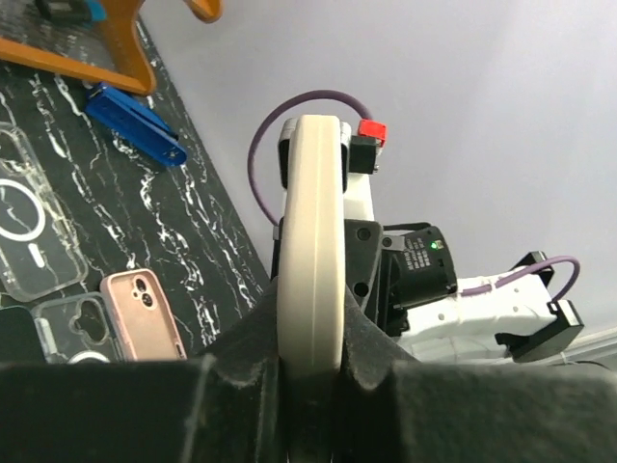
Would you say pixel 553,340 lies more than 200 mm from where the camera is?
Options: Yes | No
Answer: Yes
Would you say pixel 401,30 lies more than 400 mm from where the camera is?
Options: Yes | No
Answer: Yes
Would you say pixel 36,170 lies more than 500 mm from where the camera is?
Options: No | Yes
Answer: No
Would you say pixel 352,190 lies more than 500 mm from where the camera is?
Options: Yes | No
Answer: No
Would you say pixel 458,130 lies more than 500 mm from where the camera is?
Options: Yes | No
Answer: Yes
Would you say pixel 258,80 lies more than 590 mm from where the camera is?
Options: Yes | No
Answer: Yes
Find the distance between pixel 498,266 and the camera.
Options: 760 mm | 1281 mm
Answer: 760 mm
